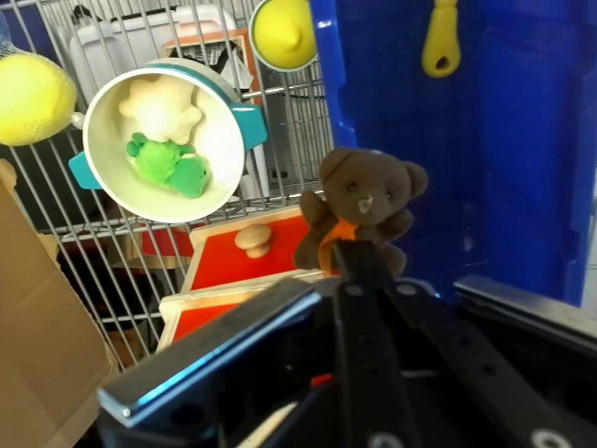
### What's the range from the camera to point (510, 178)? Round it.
35 cm

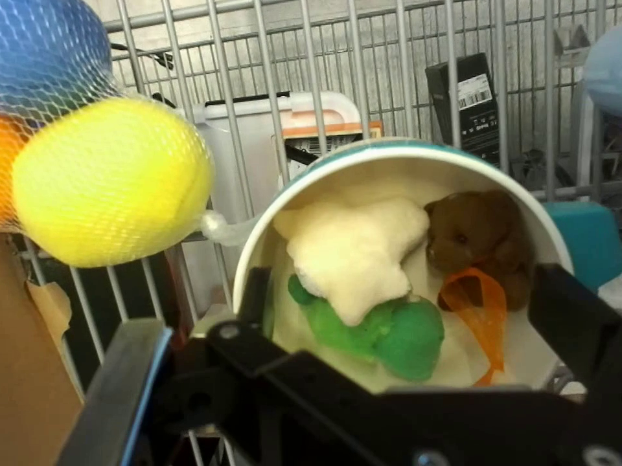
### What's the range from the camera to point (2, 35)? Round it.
17 cm

